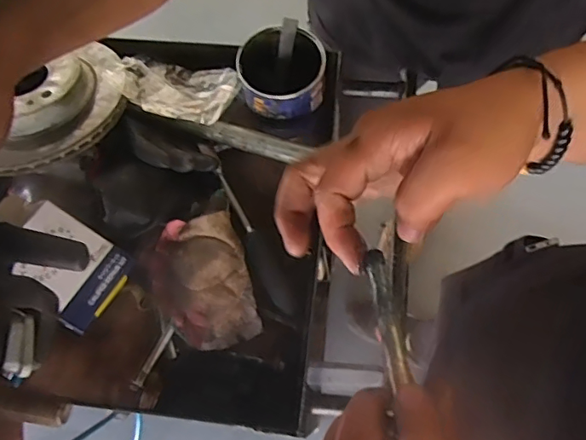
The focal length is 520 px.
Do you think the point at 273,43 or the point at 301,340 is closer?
the point at 301,340

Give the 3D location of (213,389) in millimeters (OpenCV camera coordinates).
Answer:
(-82, 174, 531)

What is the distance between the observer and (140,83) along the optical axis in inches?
24.66

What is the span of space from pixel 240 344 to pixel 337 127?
1.036ft

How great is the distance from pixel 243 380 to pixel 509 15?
514 mm

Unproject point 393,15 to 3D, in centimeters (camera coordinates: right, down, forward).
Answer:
(12.3, -25.0, 63.5)

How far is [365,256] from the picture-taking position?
0.864 feet

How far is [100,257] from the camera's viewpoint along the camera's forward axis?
54.3cm

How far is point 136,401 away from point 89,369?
0.062m

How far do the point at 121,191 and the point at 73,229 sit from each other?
0.207 ft

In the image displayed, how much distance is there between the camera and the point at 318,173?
0.970ft

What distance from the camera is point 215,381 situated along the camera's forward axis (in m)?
0.536

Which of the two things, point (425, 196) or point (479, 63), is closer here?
point (425, 196)

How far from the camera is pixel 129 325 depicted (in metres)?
0.570

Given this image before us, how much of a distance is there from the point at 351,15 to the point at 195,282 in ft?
1.316

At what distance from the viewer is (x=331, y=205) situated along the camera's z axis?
10.32 inches

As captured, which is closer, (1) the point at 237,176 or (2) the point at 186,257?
(2) the point at 186,257

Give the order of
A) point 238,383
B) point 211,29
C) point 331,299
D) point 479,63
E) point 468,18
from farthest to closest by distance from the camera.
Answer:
point 211,29
point 331,299
point 479,63
point 468,18
point 238,383

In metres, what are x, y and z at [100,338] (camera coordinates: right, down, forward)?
(-0.211, 0.129, 0.566)

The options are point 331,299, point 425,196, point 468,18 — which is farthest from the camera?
point 331,299

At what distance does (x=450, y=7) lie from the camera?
23.77 inches

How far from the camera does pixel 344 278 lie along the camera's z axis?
1.310m

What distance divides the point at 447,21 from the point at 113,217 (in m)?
0.451
